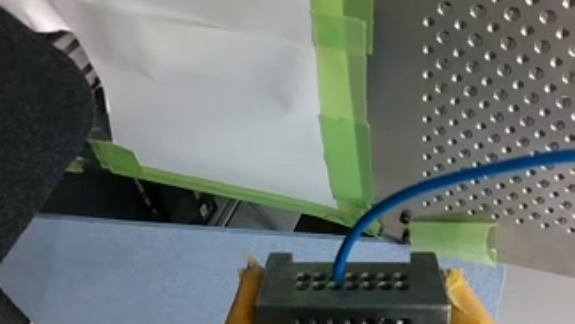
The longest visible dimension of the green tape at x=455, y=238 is 74 millimetres.
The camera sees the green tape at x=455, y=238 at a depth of 481 millimetres.
